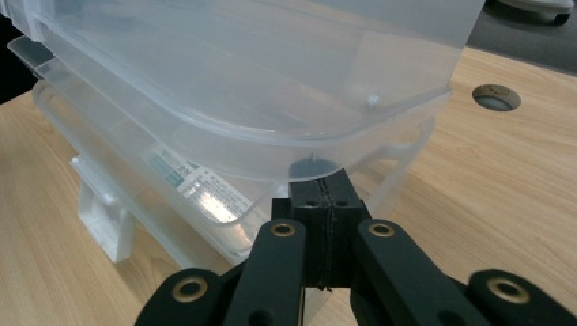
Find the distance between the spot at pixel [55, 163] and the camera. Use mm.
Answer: 354 mm
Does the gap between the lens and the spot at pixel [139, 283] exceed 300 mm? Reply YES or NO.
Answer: NO
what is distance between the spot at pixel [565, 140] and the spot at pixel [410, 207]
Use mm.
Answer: 182 mm
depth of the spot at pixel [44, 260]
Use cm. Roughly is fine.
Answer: 27 cm
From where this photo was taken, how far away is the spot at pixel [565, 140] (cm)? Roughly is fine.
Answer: 30 cm
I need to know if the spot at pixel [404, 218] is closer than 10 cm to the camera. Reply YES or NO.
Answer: NO
